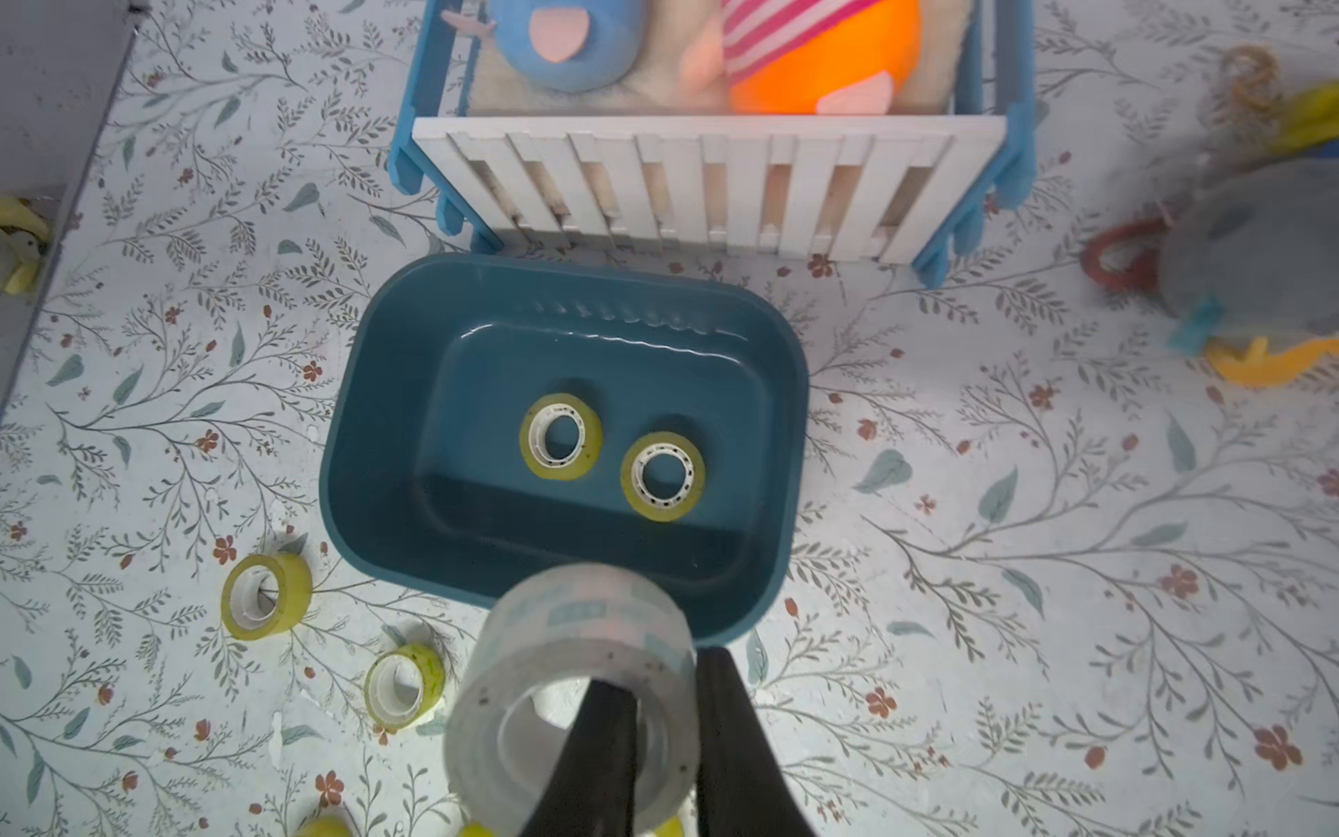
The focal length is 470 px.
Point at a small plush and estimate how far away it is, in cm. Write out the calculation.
Pixel: (806, 56)
Edge pixels: (683, 57), (919, 57)
Size in pixels = 919 - 683 = 236 px
Real size ≈ 11.2 cm
Depth = focal length × real size / size in pixels = 470 × 11.2 / 236 = 22.3 cm
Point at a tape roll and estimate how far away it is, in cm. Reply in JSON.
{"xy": [267, 588], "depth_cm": 31.6}
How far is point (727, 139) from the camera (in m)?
0.21
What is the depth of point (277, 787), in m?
0.29
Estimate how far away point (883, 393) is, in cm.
28.0
